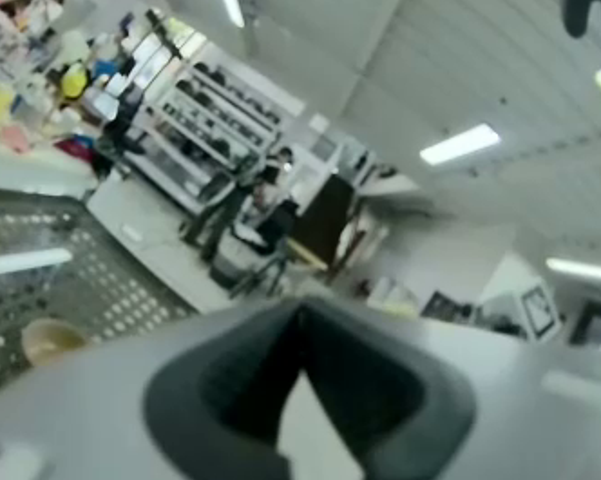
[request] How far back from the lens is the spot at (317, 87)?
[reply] I'd estimate 3.76 metres.
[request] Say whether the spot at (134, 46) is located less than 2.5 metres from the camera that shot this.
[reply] nope
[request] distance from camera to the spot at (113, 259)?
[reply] Approximately 0.72 metres.
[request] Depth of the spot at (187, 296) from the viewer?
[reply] Depth: 2.11 metres.
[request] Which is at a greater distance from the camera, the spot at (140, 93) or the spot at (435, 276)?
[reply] The spot at (435, 276) is further away.
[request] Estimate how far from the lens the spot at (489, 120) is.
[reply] 2.13 metres, roughly.
